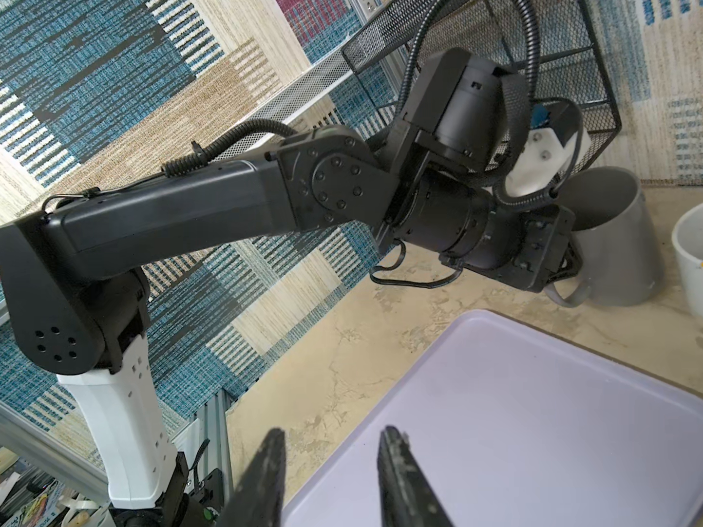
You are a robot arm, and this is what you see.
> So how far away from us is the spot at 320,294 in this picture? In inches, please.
31.4 in
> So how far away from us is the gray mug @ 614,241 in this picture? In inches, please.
12.5 in
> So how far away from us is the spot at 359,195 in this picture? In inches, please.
8.7 in
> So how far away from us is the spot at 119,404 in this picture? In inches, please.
11.3 in
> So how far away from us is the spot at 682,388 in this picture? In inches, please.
11.7 in
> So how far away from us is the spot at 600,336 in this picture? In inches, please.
14.4 in
